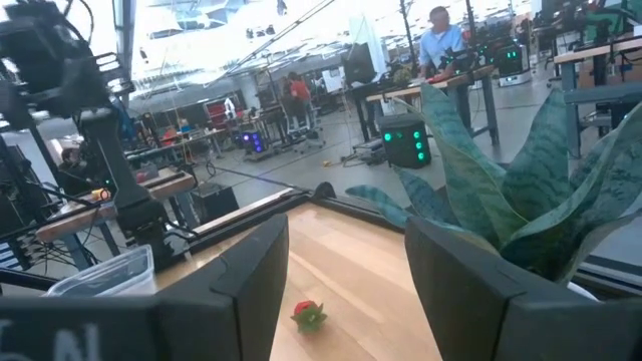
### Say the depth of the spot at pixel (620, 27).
2467mm.

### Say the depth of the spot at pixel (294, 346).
371mm.

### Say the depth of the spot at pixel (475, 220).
222mm.

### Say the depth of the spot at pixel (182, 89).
5000mm.

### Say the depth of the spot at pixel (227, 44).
5079mm.

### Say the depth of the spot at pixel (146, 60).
4805mm.

